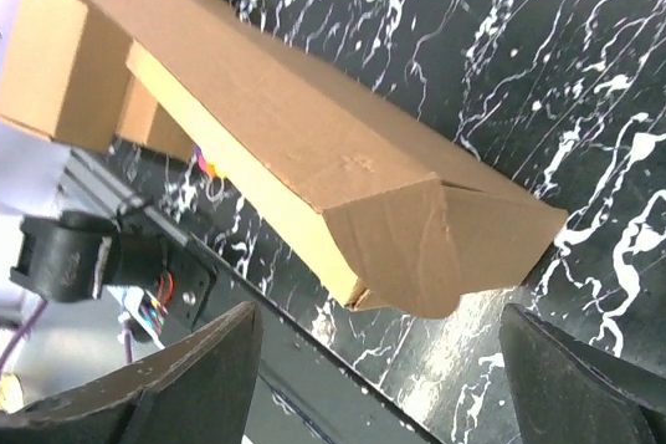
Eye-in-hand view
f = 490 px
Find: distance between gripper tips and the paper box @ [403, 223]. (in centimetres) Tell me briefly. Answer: About 3.6 cm.
